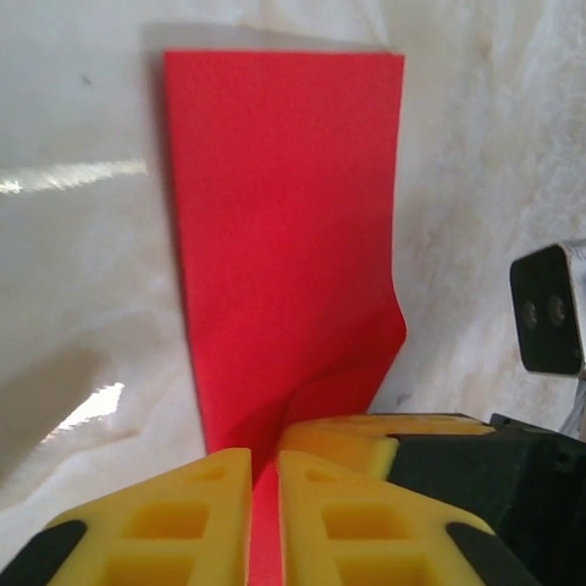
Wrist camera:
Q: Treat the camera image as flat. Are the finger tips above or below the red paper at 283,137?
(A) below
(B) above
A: A
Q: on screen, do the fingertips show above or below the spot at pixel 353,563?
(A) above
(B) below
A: A
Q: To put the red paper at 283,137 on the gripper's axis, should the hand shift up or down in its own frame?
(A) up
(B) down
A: A
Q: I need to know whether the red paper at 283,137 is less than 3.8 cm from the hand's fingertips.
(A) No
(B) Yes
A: A
